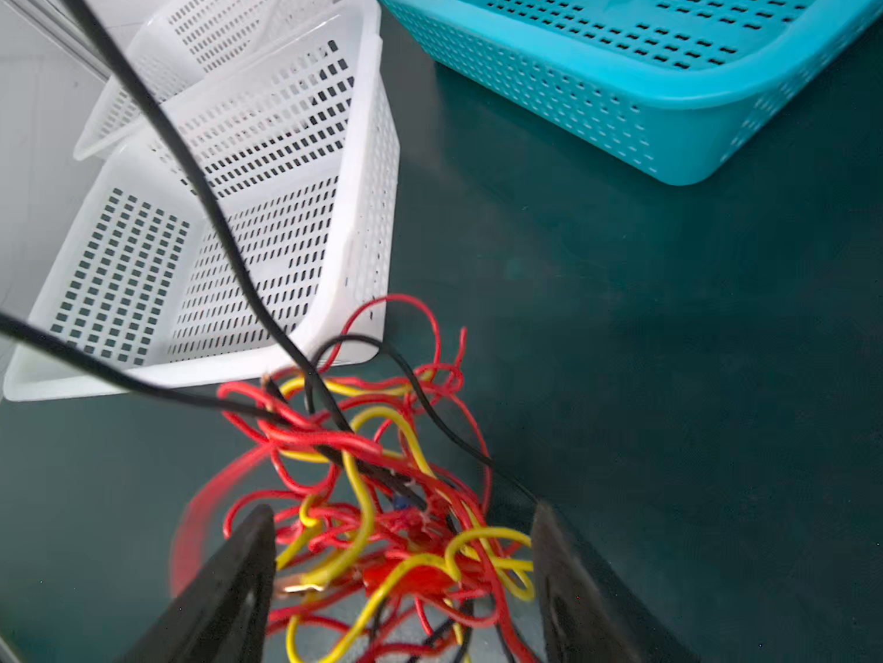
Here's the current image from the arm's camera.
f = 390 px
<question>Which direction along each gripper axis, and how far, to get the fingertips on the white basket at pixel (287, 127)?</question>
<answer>Left 107 millimetres, up 60 millimetres and forward 340 millimetres</answer>
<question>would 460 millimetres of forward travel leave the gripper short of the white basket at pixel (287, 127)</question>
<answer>Nope</answer>
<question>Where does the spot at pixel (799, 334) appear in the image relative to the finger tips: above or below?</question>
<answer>Above</answer>
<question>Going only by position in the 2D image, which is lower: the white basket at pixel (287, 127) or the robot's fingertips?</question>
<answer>The robot's fingertips</answer>
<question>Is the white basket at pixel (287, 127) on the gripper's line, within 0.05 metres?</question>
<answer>Nope</answer>
